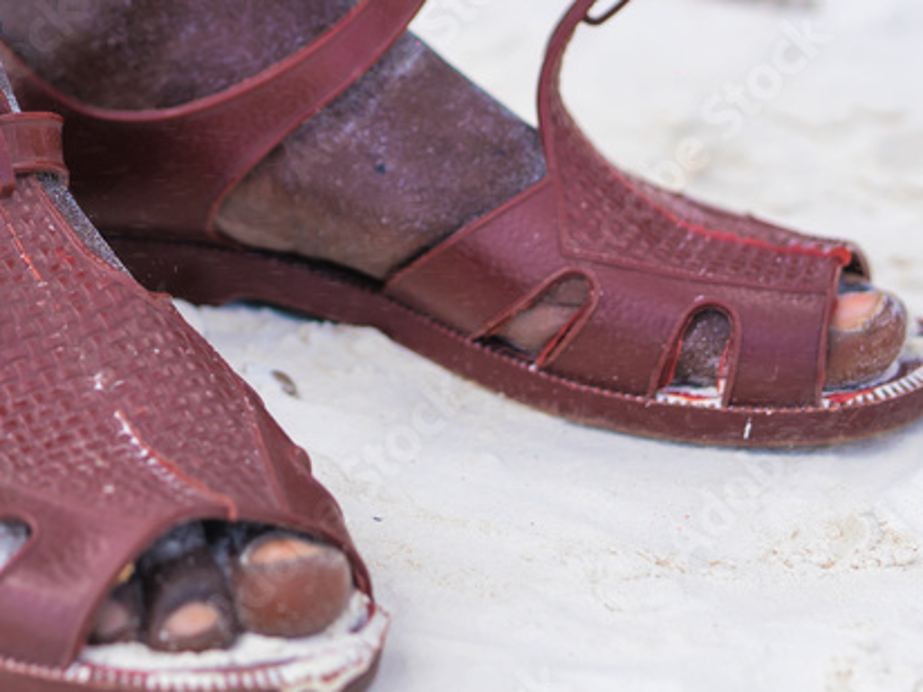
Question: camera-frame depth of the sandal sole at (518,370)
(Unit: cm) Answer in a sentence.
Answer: Along the camera's viewing axis, the sandal sole at (518,370) is 57.3 cm out.

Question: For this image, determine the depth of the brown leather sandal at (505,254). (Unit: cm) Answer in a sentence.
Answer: From where the picture was taken, the brown leather sandal at (505,254) is about 57.1 cm away.

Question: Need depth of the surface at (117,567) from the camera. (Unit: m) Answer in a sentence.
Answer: Along the camera's viewing axis, the surface at (117,567) is 0.450 m out.

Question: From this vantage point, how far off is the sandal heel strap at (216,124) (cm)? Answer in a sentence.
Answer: The sandal heel strap at (216,124) is at a depth of 58.0 cm.

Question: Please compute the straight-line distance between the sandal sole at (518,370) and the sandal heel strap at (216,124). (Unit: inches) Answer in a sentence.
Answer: The sandal heel strap at (216,124) lies at a distance from the sandal sole at (518,370) of about 3.7 in.

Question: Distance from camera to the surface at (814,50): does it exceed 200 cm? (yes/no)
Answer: No.

